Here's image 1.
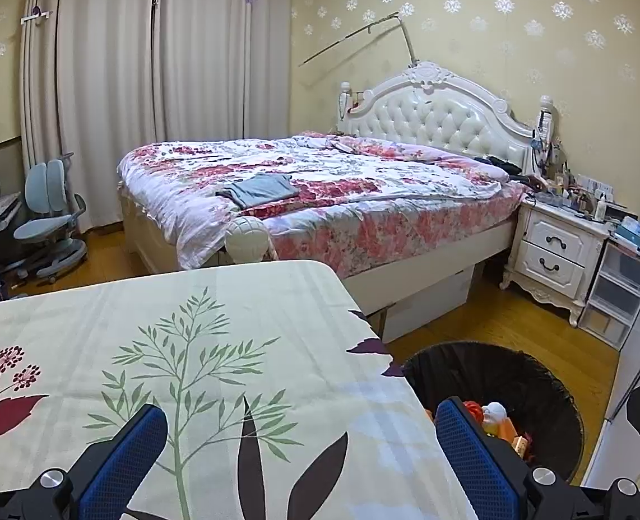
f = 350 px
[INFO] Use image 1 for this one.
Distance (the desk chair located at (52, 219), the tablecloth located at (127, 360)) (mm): 2278
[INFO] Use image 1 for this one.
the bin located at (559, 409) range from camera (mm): 350
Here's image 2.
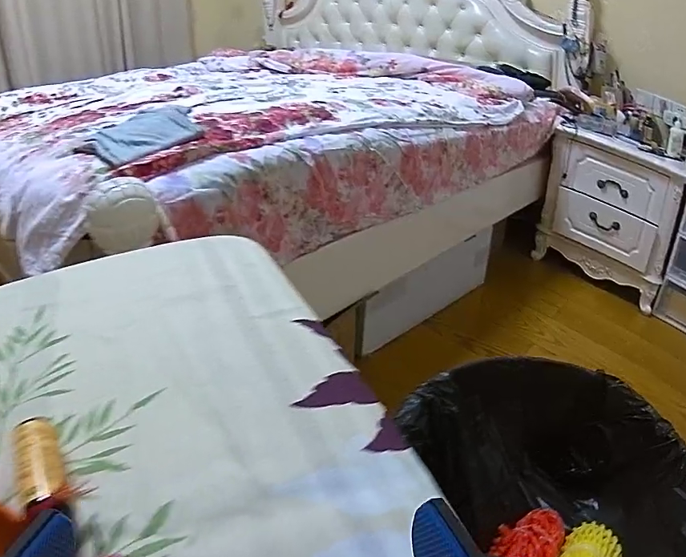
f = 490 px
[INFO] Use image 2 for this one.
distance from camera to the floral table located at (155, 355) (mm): 272
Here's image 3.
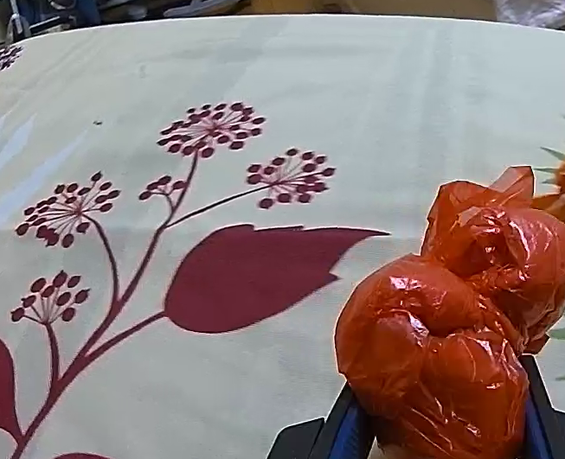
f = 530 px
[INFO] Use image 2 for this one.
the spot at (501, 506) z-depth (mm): 373
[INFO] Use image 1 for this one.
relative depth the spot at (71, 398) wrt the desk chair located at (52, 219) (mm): -1596
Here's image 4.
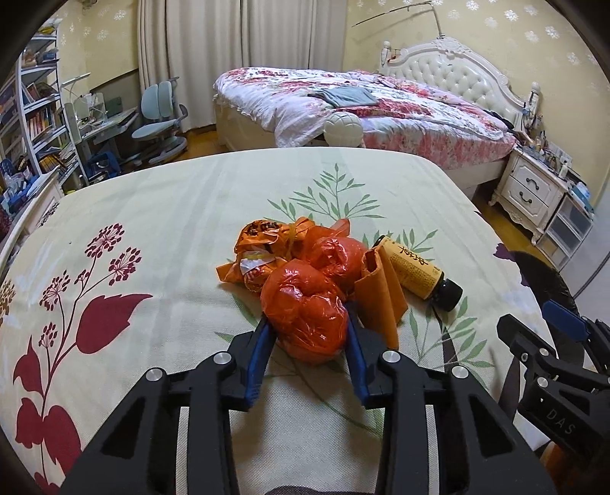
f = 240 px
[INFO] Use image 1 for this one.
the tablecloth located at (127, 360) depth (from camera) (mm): 297
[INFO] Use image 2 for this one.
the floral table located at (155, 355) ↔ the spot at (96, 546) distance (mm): 131
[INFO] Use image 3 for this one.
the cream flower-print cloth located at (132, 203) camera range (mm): 239
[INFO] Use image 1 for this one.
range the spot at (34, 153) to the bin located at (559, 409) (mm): 3108
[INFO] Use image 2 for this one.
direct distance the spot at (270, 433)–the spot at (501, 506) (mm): 254
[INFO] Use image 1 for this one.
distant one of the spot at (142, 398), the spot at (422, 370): spot at (422, 370)
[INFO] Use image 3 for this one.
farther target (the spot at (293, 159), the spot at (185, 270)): spot at (293, 159)
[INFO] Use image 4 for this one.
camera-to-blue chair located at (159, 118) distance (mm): 1641
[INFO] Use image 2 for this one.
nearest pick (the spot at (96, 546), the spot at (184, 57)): spot at (96, 546)
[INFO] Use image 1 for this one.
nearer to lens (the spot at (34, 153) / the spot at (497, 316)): spot at (497, 316)
